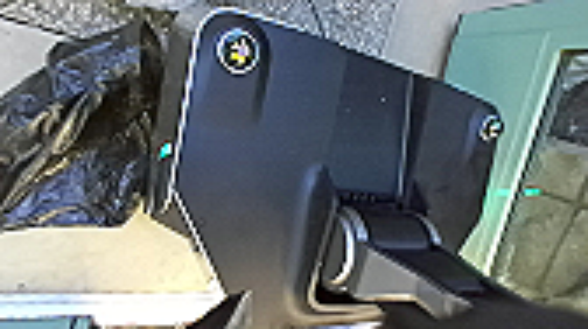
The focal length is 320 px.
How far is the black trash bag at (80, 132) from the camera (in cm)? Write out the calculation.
Actual span ≈ 30.1 cm
Edge pixels: (80, 43), (80, 222)
Span in the image = 222 − 43 = 179 px
Distance = focal length × actual span / span in the image = 320 × 30.1 / 179 = 53.8 cm
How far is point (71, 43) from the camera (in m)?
0.53
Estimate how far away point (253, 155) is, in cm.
43.5
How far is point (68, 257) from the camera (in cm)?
65.2
